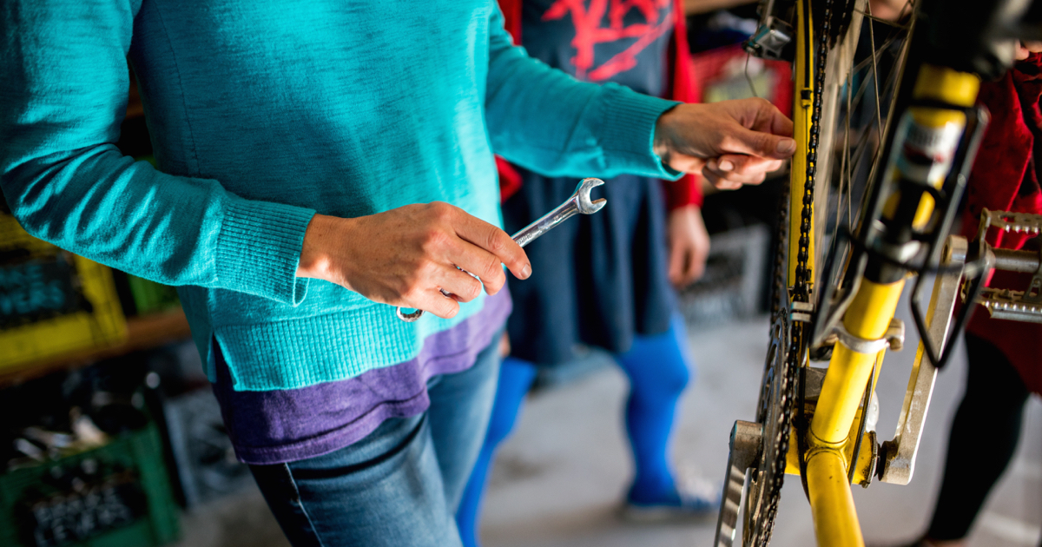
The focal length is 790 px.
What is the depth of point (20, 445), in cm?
126.9
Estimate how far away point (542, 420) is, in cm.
176.8
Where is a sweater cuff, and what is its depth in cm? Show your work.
Position in the image: (262, 249)
Opposite edges: (253, 201), (272, 299)
Size in pixels = √((272 - 253)² + (299 - 201)²) = 100 px
Real size ≈ 7.8 cm
Depth = focal length × real size / size in pixels = 790 × 7.8 / 100 = 61.6 cm
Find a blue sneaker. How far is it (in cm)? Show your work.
Position in the image: (673, 507)
Opposite edges: (620, 511), (719, 504)
Size in pixels = √((719 - 620)² + (511 - 504)²) = 99 px
Real size ≈ 18.8 cm
Depth = focal length × real size / size in pixels = 790 × 18.8 / 99 = 150.0 cm
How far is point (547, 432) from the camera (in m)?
1.728
